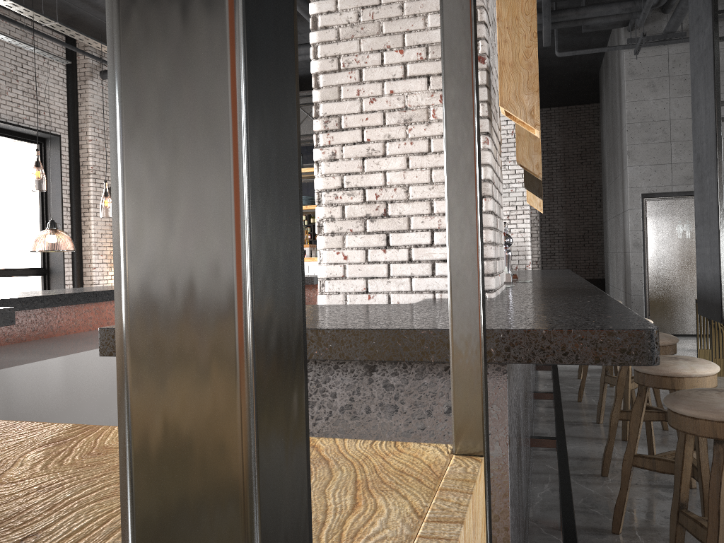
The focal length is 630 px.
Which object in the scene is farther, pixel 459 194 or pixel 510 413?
pixel 510 413

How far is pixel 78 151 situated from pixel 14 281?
229 cm

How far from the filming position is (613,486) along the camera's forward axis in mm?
3371

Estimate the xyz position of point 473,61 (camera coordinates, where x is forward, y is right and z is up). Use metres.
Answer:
(0.70, 0.13, 0.22)

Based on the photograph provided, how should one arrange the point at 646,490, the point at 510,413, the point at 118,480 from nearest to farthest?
the point at 118,480 → the point at 510,413 → the point at 646,490

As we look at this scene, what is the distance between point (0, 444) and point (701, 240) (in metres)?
6.19

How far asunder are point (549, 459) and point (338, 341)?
8.76 ft

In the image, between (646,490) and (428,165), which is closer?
(428,165)

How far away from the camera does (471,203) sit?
2.32 feet

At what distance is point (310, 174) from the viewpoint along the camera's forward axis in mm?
10040

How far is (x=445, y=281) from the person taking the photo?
2.77 metres

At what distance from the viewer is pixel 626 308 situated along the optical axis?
2.02 m

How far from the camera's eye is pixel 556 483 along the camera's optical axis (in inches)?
135

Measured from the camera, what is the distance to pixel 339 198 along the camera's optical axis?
9.54ft

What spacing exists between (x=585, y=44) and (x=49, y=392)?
10.7 m

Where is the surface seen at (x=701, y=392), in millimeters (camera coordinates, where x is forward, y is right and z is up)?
(2018, 1094, -432)

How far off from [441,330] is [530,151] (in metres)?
1.97

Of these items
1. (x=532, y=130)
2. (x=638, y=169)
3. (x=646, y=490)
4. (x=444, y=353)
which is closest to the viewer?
(x=444, y=353)

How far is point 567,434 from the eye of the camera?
4365 millimetres

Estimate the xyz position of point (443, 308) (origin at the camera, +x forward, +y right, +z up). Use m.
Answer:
(2.23, 0.29, -0.18)

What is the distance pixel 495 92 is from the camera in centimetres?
315

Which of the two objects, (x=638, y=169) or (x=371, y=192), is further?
(x=638, y=169)

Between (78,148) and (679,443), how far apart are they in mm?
10114
